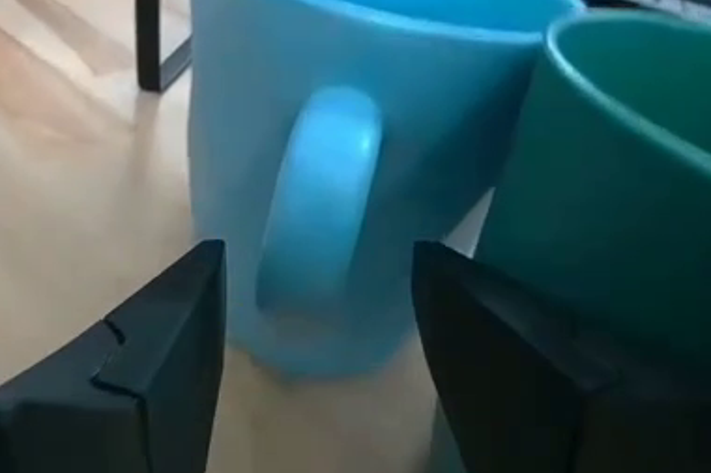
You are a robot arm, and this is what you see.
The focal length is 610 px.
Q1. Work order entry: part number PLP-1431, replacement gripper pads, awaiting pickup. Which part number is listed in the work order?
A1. PLP-1431

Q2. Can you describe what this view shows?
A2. A light blue mug stands on a pale wooden surface with its handle facing the camera, and a green cup-like vessel is close by on the right. Two dark gripper fingers reach in from the bottom, on either side of the mug's handle. Part of a thin black frame or leg shows at the upper left.

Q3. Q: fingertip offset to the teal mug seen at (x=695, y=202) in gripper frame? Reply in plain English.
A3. Looks like 3.3 cm right, 3.0 cm up and 3.8 cm back.

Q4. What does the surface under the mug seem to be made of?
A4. It seems to be made of pale wood or a wood-look laminate.

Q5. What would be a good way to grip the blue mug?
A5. Close gently on its handle.

